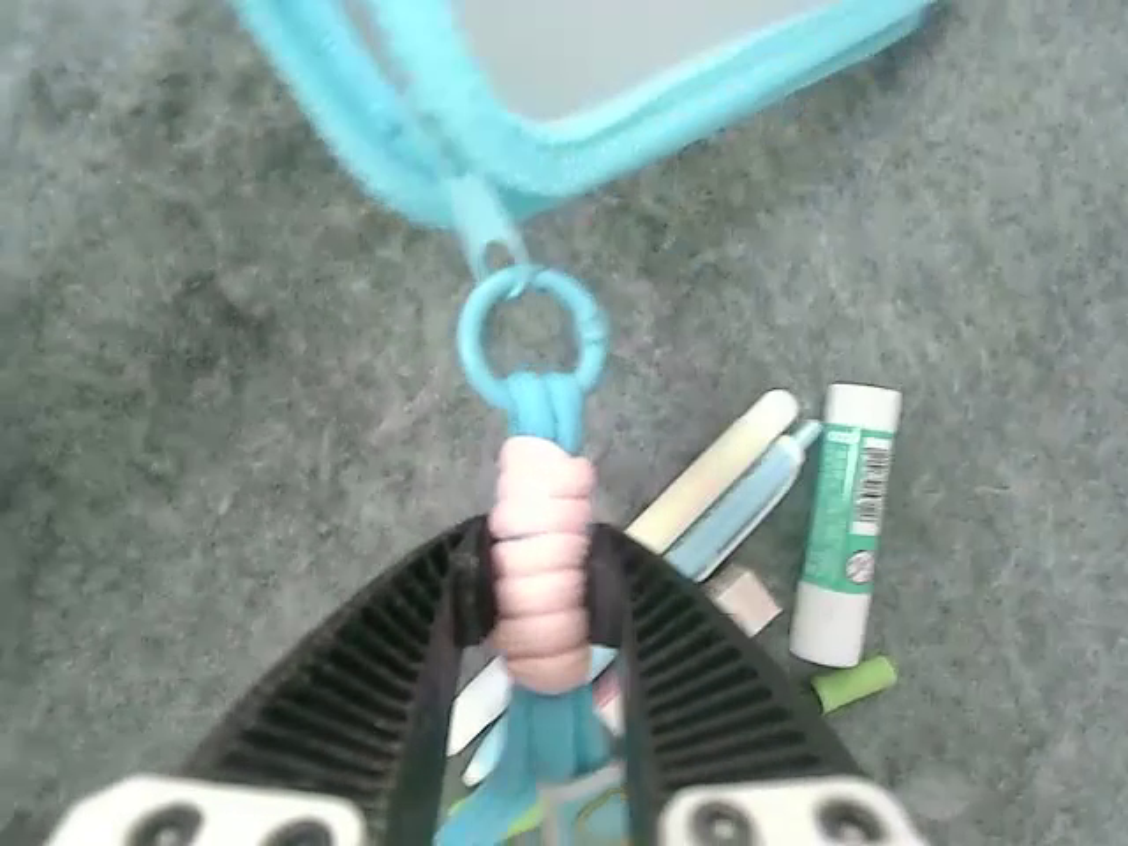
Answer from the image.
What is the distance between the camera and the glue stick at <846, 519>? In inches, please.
9.2 inches

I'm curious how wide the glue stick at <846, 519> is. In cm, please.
2.0 centimetres

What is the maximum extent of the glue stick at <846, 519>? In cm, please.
8.3 centimetres

